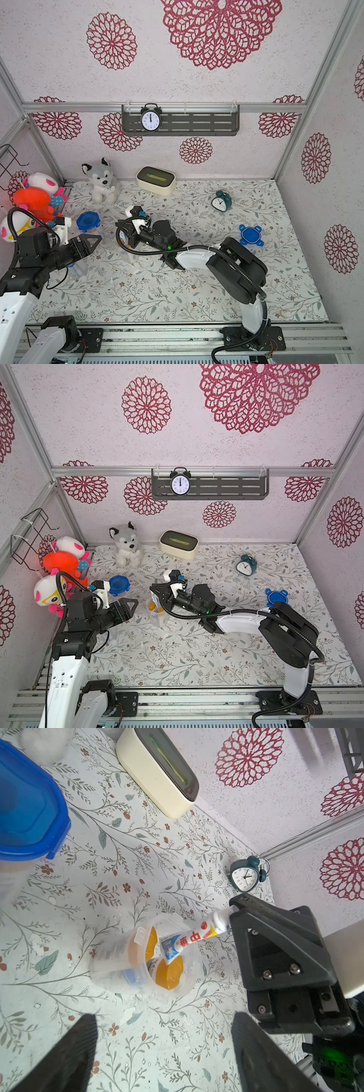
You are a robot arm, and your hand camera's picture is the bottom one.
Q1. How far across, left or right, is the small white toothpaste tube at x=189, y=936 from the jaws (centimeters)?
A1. My estimate is 1.7 cm to the right.

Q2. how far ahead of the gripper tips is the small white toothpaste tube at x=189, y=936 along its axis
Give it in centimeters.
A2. 8.7 cm or so.

